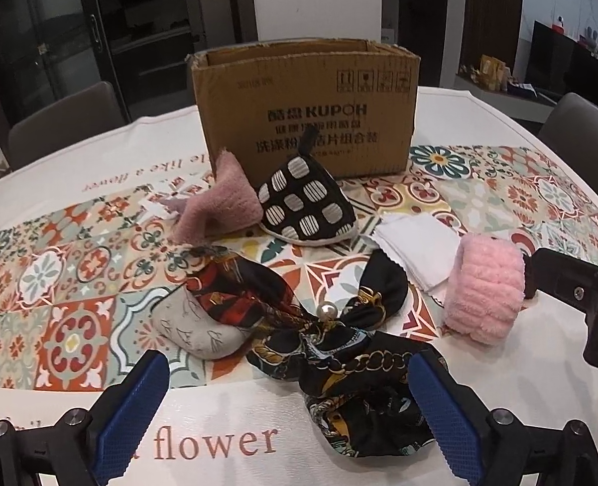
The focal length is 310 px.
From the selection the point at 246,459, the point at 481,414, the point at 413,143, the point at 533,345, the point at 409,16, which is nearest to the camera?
the point at 481,414

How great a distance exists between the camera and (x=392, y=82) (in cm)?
27.6

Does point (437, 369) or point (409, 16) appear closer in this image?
point (437, 369)

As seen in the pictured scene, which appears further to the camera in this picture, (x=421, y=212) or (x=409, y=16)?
(x=409, y=16)

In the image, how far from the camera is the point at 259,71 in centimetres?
25.3

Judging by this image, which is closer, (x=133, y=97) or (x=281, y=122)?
(x=281, y=122)

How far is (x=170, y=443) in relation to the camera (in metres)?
0.17

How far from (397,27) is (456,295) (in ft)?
12.48

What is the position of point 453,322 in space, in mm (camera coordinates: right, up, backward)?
(116, -57, -205)

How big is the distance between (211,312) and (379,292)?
4.98 inches

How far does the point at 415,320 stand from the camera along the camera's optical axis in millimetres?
230

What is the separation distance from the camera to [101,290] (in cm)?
26.3

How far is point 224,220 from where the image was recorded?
0.28 metres

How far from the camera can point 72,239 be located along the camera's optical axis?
0.32m

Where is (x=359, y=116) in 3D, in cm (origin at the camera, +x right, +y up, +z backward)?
(6.4, 13.3, -30.2)

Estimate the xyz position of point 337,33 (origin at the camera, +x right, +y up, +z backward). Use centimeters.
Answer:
(18.8, 98.9, -120.5)

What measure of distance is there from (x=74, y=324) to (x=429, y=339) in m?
0.32

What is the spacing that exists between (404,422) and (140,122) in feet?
2.28

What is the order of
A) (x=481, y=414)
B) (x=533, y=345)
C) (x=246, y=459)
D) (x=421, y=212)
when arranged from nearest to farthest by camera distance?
(x=481, y=414), (x=246, y=459), (x=533, y=345), (x=421, y=212)

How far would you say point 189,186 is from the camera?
377 millimetres

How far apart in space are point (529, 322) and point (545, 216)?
0.630 ft

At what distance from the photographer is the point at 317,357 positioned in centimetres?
16.2

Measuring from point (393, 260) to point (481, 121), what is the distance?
488 millimetres
